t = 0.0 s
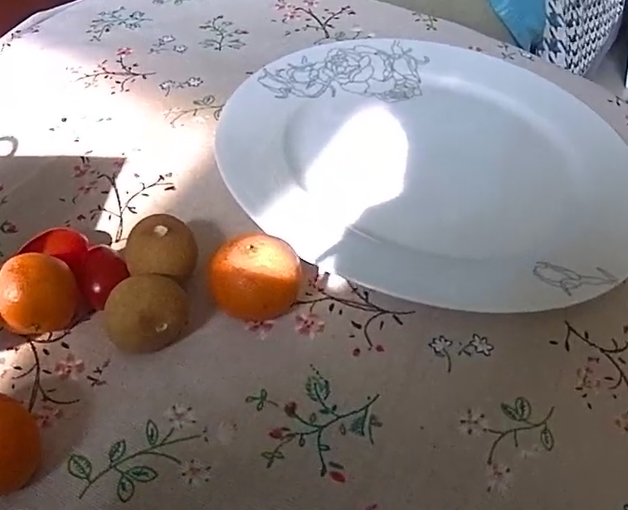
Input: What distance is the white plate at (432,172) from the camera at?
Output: Its depth is about 282 mm.
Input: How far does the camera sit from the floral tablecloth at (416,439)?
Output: 189 mm from the camera.
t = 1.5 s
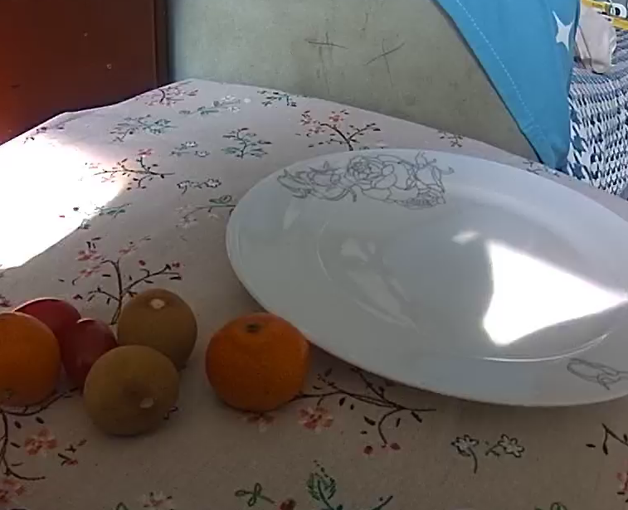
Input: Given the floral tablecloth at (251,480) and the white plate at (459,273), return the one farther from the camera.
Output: That's the white plate.
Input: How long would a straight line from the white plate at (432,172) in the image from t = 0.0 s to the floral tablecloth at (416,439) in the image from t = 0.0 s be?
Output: 136 mm
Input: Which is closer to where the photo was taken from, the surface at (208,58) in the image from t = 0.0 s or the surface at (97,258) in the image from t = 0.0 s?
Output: The surface at (97,258) in the image from t = 0.0 s is nearer.
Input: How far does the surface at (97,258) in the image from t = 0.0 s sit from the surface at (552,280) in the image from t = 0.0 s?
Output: I'd say 171 mm.
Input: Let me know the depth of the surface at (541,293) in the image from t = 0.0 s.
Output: Depth: 218 mm.
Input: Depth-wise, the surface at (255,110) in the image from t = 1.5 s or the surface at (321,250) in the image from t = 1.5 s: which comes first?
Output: The surface at (321,250) in the image from t = 1.5 s is closest.
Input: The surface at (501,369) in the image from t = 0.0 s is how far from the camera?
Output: About 211 mm.
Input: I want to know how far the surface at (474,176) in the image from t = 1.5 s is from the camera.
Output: Maybe 337 mm.
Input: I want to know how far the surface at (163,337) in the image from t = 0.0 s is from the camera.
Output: That's 201 mm.
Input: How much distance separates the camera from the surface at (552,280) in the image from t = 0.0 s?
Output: Depth: 225 mm.
